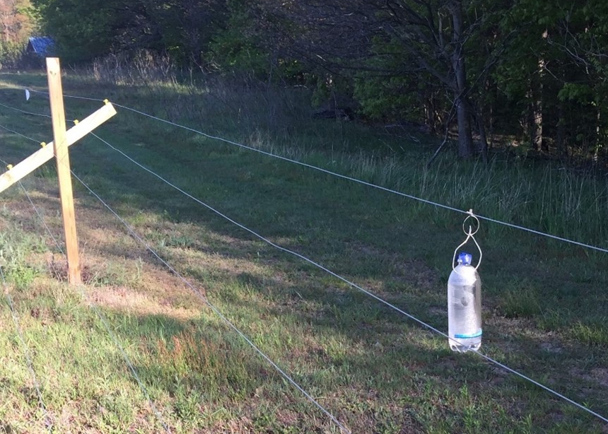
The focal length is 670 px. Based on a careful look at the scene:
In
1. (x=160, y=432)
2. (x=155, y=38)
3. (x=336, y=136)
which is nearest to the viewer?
(x=160, y=432)

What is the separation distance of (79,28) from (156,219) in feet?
101

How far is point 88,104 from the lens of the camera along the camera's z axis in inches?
881

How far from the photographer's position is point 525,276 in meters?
6.47

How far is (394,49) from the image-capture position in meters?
14.6

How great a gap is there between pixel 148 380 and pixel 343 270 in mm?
2904

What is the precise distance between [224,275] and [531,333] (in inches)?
113

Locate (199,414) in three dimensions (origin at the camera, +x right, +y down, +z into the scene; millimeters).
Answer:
(-605, 1139, 3874)

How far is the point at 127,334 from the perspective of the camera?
4846mm

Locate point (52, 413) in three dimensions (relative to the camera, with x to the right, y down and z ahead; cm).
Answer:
(-145, 114, 388)

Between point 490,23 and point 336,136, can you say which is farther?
point 336,136

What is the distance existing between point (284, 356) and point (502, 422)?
1514mm

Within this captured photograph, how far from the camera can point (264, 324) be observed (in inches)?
204

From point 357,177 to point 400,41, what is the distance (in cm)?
384

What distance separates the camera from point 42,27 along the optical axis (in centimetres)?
4752

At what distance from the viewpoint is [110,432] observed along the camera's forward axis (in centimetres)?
370

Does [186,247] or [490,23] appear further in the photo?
[490,23]

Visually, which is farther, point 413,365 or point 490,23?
point 490,23

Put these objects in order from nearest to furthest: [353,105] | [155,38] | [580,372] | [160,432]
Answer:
[160,432] < [580,372] < [353,105] < [155,38]

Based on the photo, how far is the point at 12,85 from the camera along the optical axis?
30553mm

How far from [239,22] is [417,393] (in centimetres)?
2254

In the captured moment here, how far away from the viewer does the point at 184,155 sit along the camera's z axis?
13.9 m

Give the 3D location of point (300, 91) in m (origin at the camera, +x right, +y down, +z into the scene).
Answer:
(-0.11, -4.18, 22.39)
